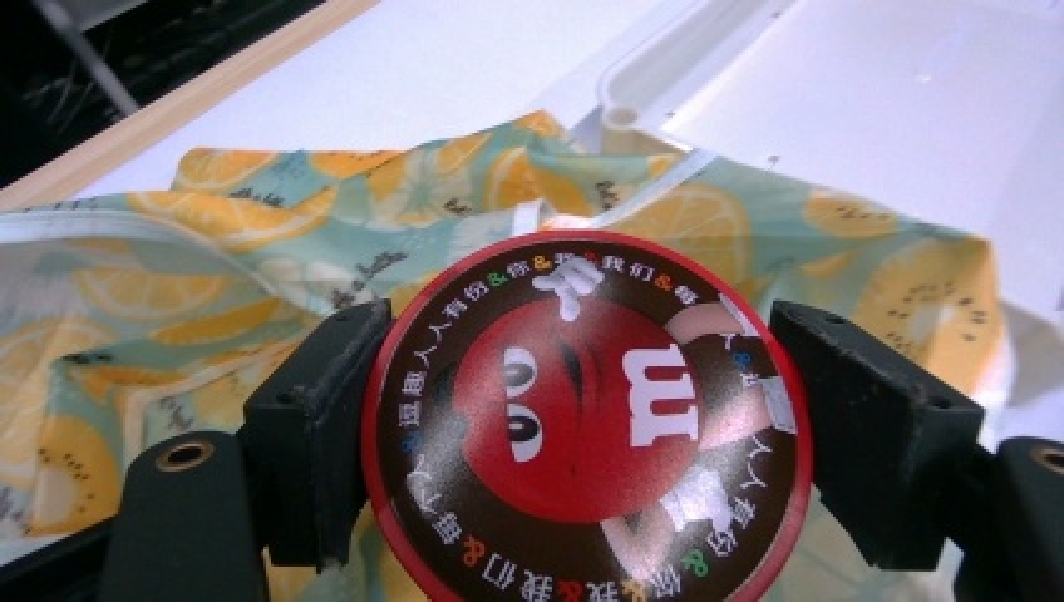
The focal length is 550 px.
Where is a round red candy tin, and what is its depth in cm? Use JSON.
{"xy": [588, 455], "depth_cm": 7.4}
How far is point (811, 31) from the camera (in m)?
0.309
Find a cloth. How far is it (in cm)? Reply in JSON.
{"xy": [171, 284], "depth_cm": 17.2}
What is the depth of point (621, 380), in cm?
7.8
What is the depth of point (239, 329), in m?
0.173
